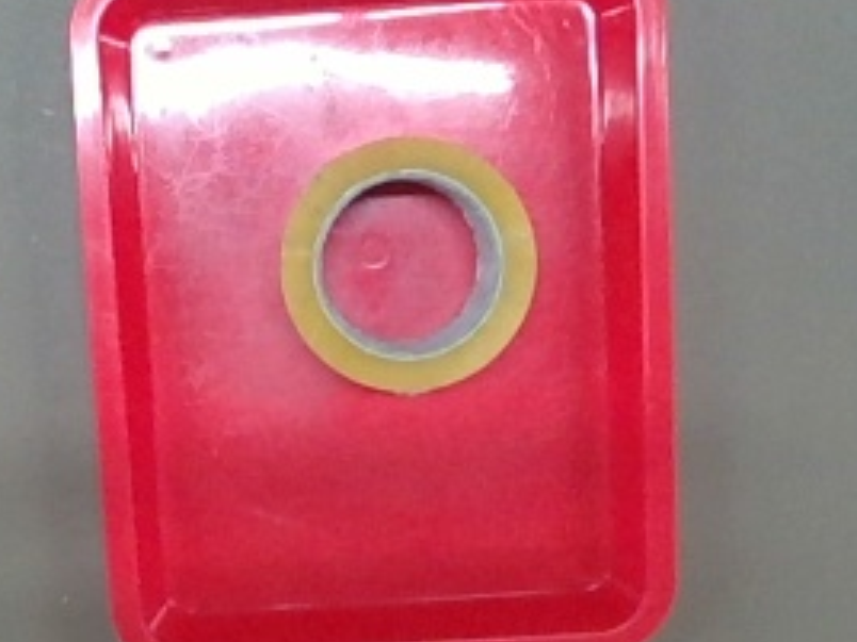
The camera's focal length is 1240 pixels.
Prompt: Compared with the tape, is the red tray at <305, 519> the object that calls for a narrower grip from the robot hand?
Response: No.

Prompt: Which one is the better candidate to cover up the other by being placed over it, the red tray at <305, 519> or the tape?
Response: The red tray.

